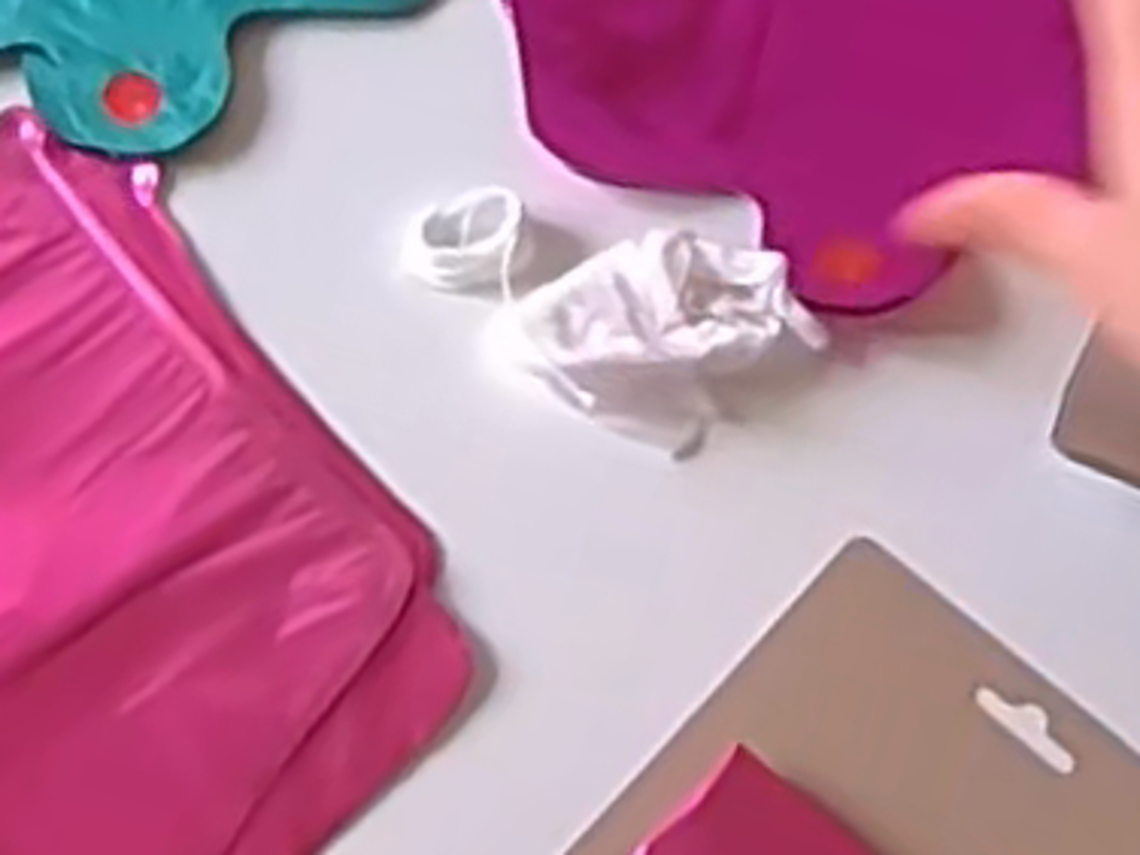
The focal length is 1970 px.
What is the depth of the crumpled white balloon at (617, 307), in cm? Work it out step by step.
Opposite edges: (459, 195), (818, 353)
Physical size: about 9.6 cm
Size in the image = sqrt((818 - 459)^2 + (353 - 195)^2) = 392 px
Depth = focal length * physical size / size in the image = 1970 * 9.6 / 392 = 48.2 cm
